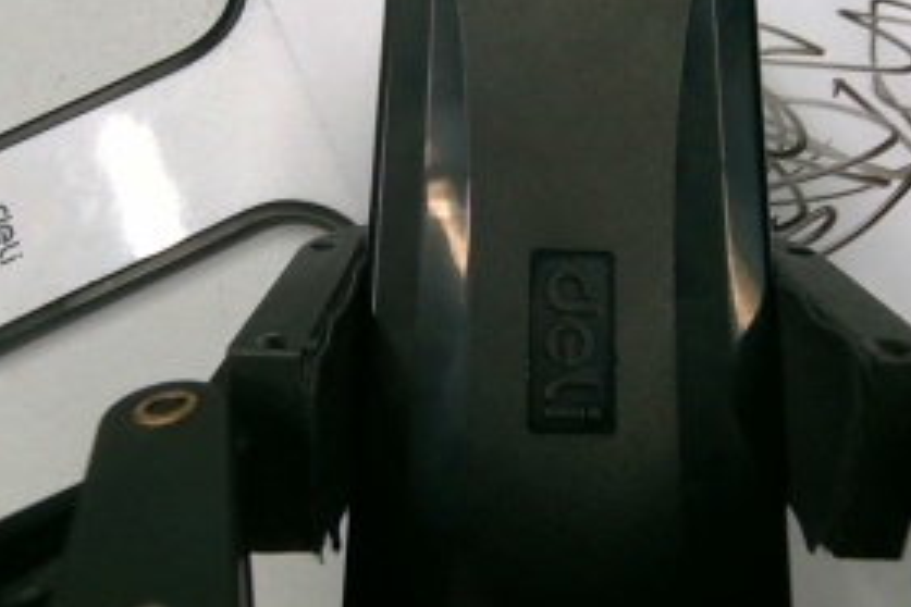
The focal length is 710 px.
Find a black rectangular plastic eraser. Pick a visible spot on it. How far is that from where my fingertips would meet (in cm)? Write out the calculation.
Where the fingertips would meet: pixel (535, 266), depth ≈ 11.2 cm
Black rectangular plastic eraser: pixel (569, 487), depth ≈ 6.8 cm
Ahead = object depth - fingertip depth = 6.8 - 11.2 = -4.4 cm
Right of the fingertips ≈ 0.0 cm
Down from the fingertips ≈ 1.9 cm
Total distance = sqrt(ahead^2 + right^2 + down^2) = sqrt((-4.4)^2 + 0.0^2 + 1.9^2) = 4.8 cm
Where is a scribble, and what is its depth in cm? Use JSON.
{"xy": [870, 128], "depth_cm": 13.8}
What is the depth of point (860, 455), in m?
0.062
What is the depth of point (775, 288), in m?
0.075
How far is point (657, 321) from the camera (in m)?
0.072
